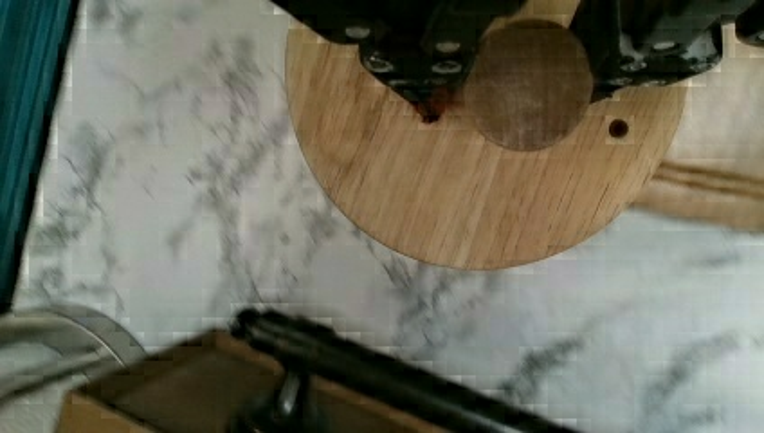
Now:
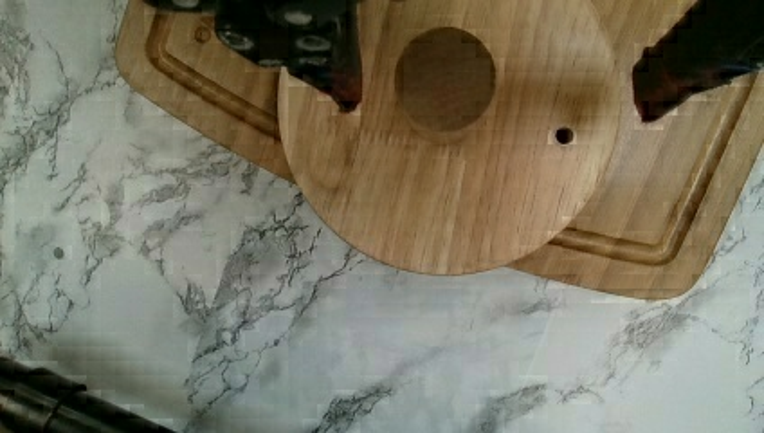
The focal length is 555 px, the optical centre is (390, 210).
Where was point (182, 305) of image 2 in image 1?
[388, 274]
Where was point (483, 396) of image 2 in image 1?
[674, 347]
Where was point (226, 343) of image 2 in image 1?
[426, 305]
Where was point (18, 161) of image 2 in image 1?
[248, 161]
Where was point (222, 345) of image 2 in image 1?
[423, 307]
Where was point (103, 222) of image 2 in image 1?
[318, 207]
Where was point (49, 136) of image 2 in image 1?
[272, 139]
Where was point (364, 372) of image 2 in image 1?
[555, 328]
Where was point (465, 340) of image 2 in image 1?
[653, 294]
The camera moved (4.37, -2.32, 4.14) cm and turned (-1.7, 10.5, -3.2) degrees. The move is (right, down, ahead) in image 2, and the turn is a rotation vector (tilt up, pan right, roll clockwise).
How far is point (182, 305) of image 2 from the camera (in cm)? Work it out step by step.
In image 1: (388, 274)
Lens distortion: small
With the camera's turn undone = (388, 274) rotated by (1.7, -10.5, 3.2) degrees = (282, 255)
Shift in x = 282 - 182 = 100 px
Pixels from centre = 282 - 390 = -108 px
Depth = (focal length · move right - pixels from centre · move ahead) / shift = (555 · 4.37 - (-108) · 4.14) / 100 = (2425.35 - (-447.12)) / 100 = 2872.47 / 100 = 28.7 cm
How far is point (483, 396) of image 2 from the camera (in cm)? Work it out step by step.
In image 1: (674, 347)
Lens distortion: small
With the camera's turn undone = (674, 347) rotated by (1.7, -10.5, 3.2) degrees = (547, 332)
Shift in x = 547 - 483 = 64 px
Pixels from centre = 547 - 390 = 157 px
Depth = (focal length · move right - pixels from centre · move ahead) / shift = (555 · 4.37 - 157 · 4.14) / 64 = (2425.35 - 649.98) / 64 = 1775.37 / 64 = 27.7 cm
